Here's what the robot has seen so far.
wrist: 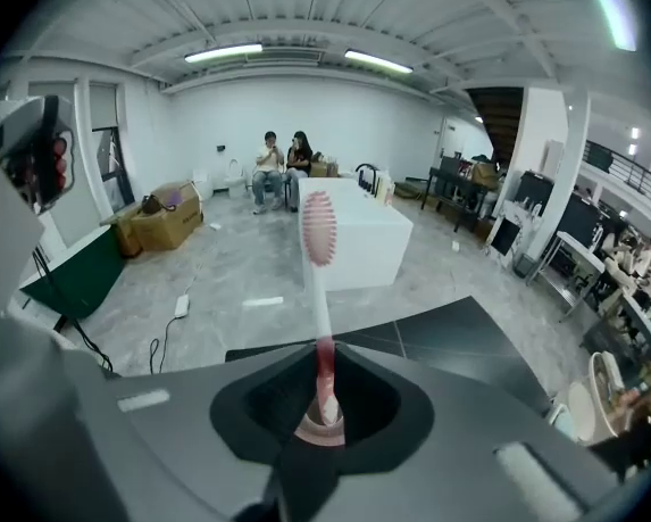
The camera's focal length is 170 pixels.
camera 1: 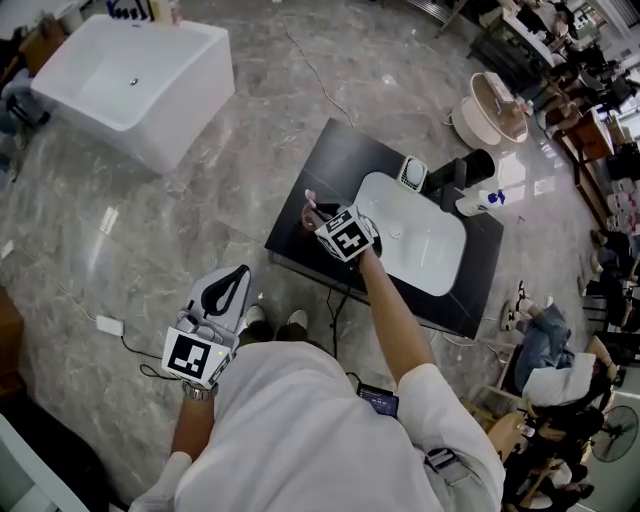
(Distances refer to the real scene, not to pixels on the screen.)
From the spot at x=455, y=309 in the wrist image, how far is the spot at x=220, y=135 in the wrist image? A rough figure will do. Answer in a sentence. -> distance from the spot at x=455, y=309 in the wrist image to the spot at x=220, y=135 in the wrist image is roughly 4.8 m
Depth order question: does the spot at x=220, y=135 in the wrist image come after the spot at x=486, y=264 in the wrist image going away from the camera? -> yes
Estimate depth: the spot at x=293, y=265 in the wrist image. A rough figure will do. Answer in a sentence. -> The distance between the camera and the spot at x=293, y=265 in the wrist image comes out to 1.6 m.
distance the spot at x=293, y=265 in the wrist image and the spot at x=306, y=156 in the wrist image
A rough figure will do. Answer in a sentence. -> The segment joining the spot at x=293, y=265 in the wrist image and the spot at x=306, y=156 in the wrist image has a length of 2.0 m.
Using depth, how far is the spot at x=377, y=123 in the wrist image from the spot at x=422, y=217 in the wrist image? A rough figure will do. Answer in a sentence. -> Between the spot at x=377, y=123 in the wrist image and the spot at x=422, y=217 in the wrist image, the distance is 2.6 m.
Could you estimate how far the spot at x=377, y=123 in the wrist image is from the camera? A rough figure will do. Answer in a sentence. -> The scene depth at the spot at x=377, y=123 in the wrist image is 3.3 m.
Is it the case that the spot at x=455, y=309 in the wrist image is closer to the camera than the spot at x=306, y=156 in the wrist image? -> yes
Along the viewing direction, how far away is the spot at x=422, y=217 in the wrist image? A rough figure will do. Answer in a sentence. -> The spot at x=422, y=217 in the wrist image appears at a camera distance of 2.8 m.
